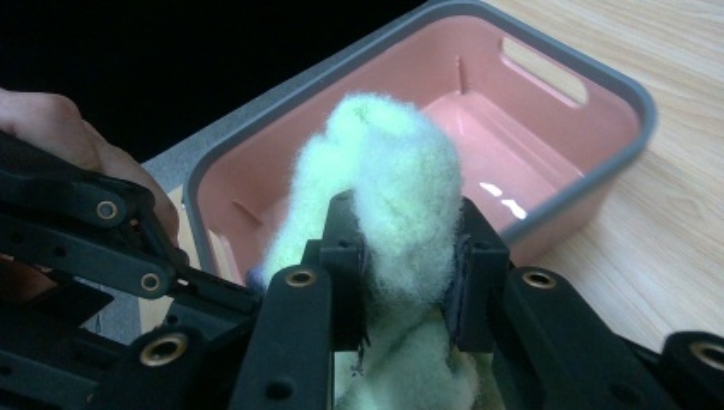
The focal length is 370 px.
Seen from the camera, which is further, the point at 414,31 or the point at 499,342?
the point at 414,31

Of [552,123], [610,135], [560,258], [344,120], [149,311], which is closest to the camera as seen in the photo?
[344,120]

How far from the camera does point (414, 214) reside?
0.081 metres

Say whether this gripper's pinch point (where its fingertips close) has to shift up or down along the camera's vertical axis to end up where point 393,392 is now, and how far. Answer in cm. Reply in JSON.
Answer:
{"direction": "down", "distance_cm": 3.3}

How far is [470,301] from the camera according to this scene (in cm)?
7.9

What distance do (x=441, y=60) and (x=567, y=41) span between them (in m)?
0.130

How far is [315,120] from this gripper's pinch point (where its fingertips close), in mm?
220

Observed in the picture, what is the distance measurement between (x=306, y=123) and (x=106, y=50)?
82.5cm

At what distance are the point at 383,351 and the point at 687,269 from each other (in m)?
0.243

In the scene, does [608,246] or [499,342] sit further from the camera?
[608,246]

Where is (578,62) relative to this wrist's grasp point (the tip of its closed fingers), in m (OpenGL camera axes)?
(0.123, 0.093, -0.111)

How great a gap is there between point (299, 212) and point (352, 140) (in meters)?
0.023

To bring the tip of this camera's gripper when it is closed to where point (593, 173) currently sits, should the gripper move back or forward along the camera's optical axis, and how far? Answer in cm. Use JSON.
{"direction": "forward", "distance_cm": 7.2}

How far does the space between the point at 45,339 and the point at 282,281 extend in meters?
0.092

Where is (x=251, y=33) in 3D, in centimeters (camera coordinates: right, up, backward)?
(-29.7, 46.5, -100.3)

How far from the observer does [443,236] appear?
8.4 centimetres

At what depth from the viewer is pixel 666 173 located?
0.260 metres

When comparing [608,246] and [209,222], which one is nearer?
[608,246]

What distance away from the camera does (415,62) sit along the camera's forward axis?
31.8 centimetres

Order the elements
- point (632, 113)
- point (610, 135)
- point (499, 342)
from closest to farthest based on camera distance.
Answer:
point (499, 342), point (632, 113), point (610, 135)

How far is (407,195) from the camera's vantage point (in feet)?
0.266

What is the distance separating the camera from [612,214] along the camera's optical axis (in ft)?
0.843

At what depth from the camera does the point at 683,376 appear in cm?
5.4

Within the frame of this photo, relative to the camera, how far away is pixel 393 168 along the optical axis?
82mm

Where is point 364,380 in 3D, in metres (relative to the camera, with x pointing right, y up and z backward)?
(0.001, -0.038, -0.081)

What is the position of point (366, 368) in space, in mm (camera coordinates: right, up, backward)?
(1, -36, -81)
